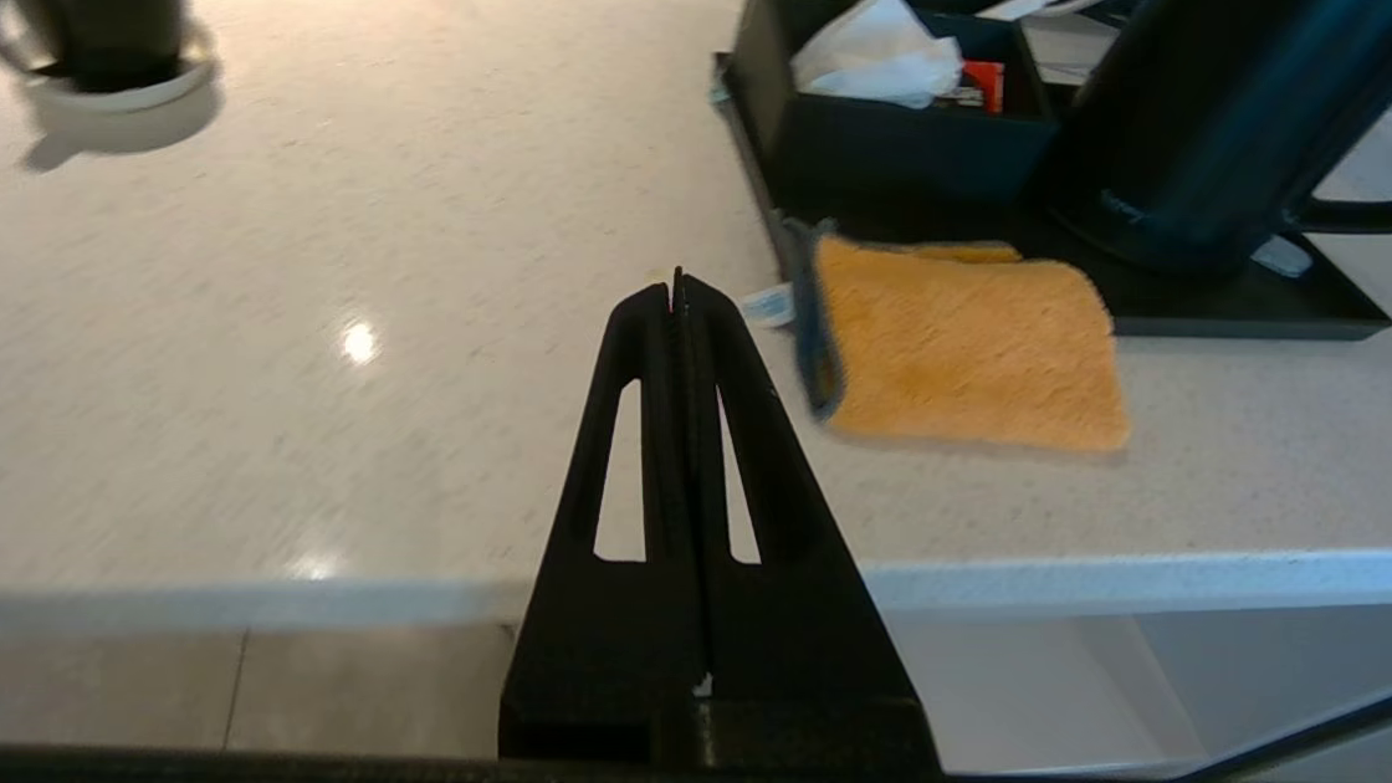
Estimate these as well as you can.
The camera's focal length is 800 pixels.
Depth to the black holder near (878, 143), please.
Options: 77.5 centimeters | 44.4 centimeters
44.4 centimeters
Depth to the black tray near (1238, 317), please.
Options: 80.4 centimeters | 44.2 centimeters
44.2 centimeters
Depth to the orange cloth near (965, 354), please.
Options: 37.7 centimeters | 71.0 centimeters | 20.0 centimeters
37.7 centimeters
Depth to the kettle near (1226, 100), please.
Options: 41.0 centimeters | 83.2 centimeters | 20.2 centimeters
41.0 centimeters
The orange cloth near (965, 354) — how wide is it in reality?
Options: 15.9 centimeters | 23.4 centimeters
15.9 centimeters
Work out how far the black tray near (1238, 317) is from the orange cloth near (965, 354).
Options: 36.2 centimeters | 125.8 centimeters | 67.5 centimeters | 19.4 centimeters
19.4 centimeters
